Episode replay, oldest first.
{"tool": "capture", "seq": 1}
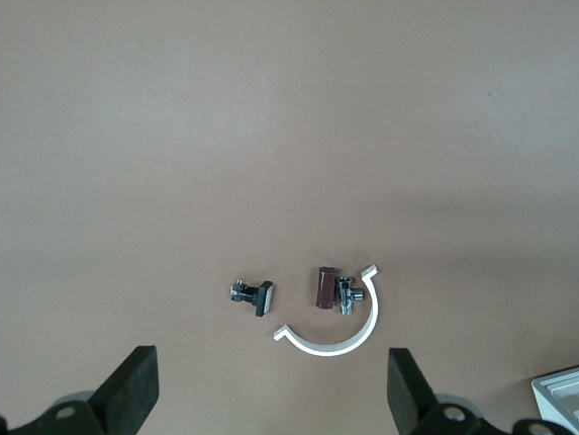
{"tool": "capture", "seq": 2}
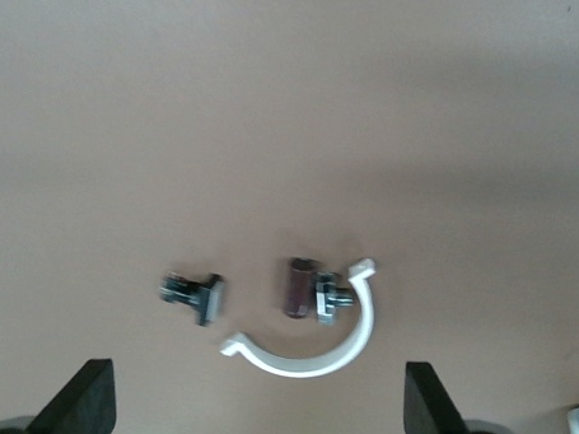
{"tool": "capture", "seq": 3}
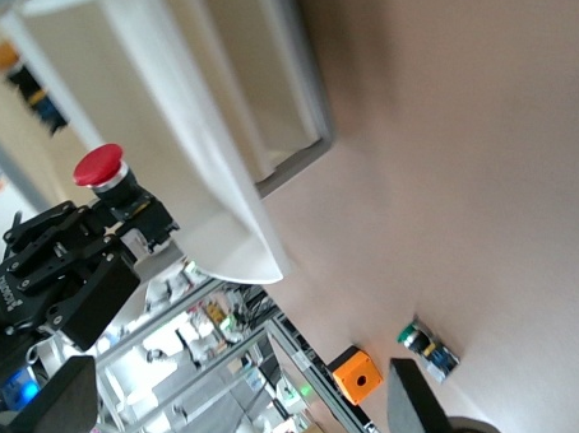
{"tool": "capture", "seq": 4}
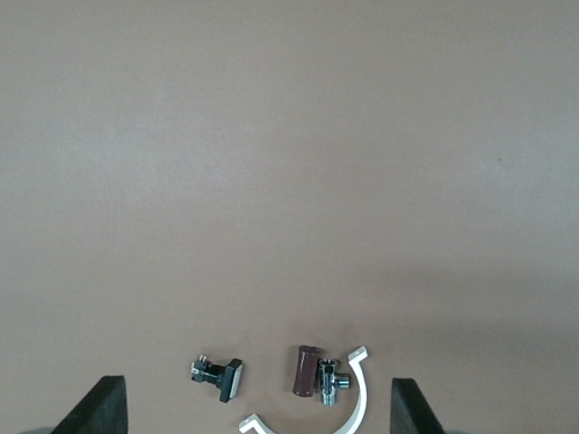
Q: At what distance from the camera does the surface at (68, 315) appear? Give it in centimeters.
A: Roughly 60.6 cm.
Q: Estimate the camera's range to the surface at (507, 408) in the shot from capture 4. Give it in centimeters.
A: Close to 59.6 cm.
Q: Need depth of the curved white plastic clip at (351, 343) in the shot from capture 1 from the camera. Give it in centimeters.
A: 62.4 cm, roughly.
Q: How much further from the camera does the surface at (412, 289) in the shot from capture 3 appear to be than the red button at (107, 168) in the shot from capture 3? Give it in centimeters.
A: Roughly 25.1 cm farther from the camera.
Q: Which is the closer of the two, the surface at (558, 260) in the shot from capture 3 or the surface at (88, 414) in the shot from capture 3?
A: That's the surface at (88, 414) in the shot from capture 3.
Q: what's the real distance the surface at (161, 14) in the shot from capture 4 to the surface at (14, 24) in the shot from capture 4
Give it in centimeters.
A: The distance is about 19.6 cm.
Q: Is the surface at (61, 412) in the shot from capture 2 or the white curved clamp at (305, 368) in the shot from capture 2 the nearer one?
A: The surface at (61, 412) in the shot from capture 2, I think.
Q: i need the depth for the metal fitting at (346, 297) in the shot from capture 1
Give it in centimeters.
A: The camera is 60.9 cm from the metal fitting at (346, 297) in the shot from capture 1.
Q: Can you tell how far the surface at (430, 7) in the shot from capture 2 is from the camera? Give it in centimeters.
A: I'd estimate 44.2 cm.
